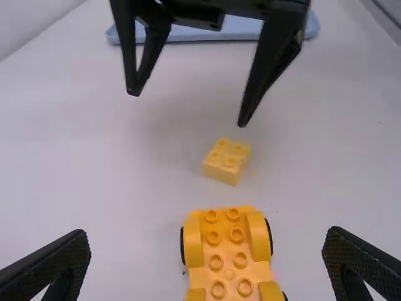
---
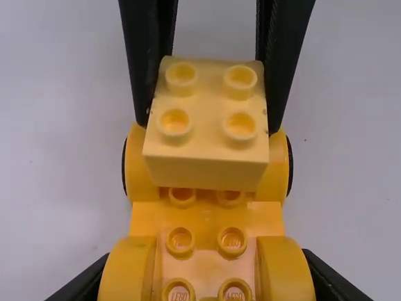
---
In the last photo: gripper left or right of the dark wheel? Left.
